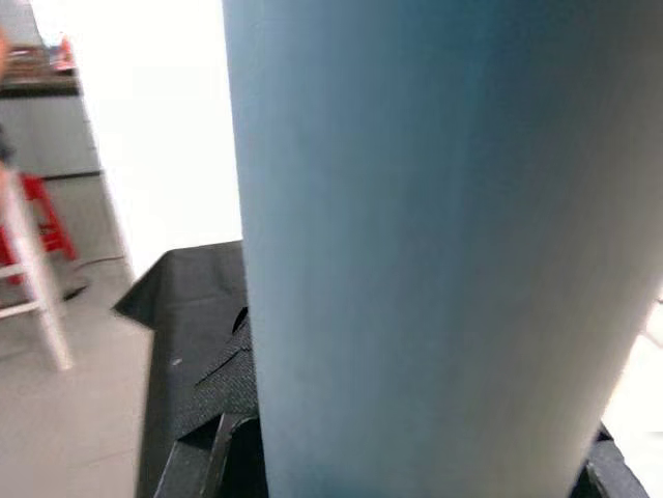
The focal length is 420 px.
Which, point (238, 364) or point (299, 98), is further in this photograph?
point (238, 364)

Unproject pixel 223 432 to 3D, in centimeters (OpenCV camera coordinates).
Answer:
(-1.6, 2.7, 6.1)

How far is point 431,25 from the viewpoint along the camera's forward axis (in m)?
0.035

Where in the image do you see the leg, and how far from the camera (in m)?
(435, 239), 0.042 m

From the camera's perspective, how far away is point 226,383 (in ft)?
0.222

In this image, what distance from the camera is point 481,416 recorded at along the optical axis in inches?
2.02

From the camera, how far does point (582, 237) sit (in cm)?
4.2

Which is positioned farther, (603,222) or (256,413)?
(256,413)

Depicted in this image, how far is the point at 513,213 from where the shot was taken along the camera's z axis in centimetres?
4.0

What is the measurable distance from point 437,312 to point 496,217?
0.012 metres

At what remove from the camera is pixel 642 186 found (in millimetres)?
41

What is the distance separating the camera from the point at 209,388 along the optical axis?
6.8 centimetres

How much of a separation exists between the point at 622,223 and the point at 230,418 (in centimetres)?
5.6

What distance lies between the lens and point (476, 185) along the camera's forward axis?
0.039 m

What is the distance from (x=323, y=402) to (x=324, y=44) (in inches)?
1.65

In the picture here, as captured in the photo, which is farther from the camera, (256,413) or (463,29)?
(256,413)

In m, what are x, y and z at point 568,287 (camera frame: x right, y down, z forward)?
(0.025, 0.004, 0.044)
